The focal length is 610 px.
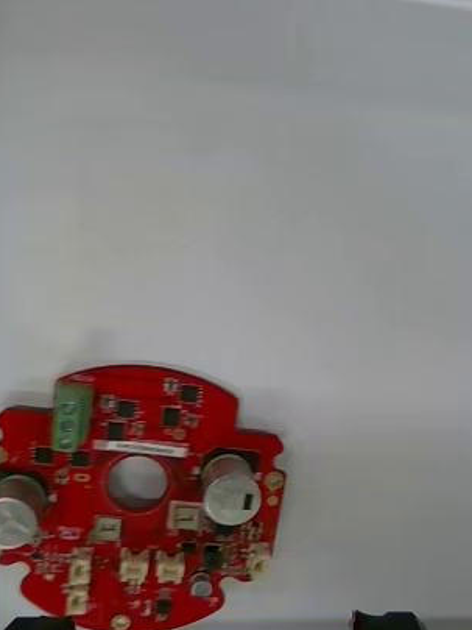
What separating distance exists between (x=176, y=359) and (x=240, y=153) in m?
0.060

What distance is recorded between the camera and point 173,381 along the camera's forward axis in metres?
0.179

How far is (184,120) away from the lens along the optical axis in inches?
6.10

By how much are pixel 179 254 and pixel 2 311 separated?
0.051 meters

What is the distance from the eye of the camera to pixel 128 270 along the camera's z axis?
16.7 cm

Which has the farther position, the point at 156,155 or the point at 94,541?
the point at 94,541

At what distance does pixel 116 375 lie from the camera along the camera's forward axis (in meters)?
0.176

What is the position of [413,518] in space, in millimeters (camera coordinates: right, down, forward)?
(61, 70, 208)

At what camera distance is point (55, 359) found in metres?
0.173

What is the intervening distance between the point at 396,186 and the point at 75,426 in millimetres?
111

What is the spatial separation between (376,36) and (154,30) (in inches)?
2.12

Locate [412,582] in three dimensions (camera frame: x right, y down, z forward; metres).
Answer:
(0.064, 0.097, 0.218)

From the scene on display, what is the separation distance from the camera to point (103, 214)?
16.1 cm

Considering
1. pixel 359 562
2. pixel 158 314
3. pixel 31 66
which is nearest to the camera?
pixel 31 66

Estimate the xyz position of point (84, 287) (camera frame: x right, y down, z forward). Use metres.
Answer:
(-0.041, -0.007, 0.167)

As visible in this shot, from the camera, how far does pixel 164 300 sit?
0.171 metres

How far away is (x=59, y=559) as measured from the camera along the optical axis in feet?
0.601

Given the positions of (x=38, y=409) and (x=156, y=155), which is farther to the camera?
(x=38, y=409)

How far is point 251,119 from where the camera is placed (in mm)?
157

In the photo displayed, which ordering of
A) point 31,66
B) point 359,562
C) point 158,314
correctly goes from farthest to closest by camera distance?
point 359,562 > point 158,314 > point 31,66

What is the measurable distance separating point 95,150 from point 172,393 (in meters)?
0.071

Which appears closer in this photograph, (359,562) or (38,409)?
(38,409)
